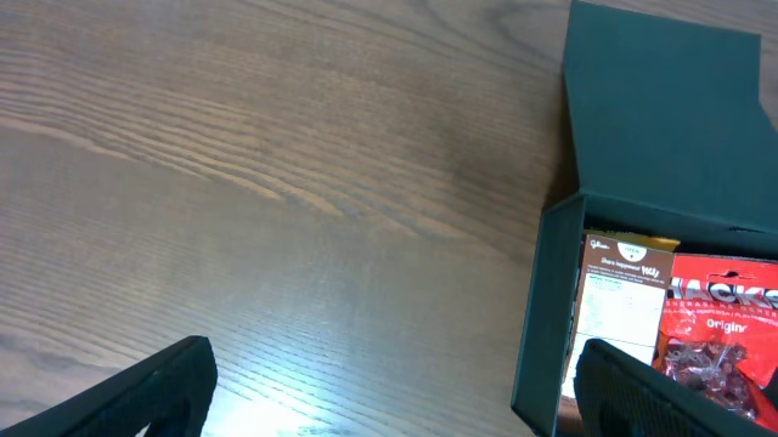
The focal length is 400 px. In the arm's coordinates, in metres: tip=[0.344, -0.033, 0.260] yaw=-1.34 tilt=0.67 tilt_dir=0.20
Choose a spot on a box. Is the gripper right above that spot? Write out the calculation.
Box: pixel (676, 137)
Going straight down, the gripper lands at: (383, 317)
Error right in the picture ≈ 0.258 m
Error up in the picture ≈ 0.159 m
Picture right, in the arm's axes = (cos(yaw), sin(yaw)) = (cos(-1.34), sin(-1.34)) = (0.229, -0.973)
Picture up, in the arm's axes = (-sin(yaw), cos(yaw)) = (0.973, 0.229)
Move = error right · picture right + error up · picture up = 0.258 · (0.229, -0.973) + 0.159 · (0.973, 0.229) = (0.214, -0.215) m
New position = tip + move = (0.344, -0.033) + (0.214, -0.215) = (0.558, -0.248) m
Distance to move = √(0.214² + (-0.215)²) = 0.303 m
Lined up (within 0.02 m)? 0.303 ≥ 0.02, so no
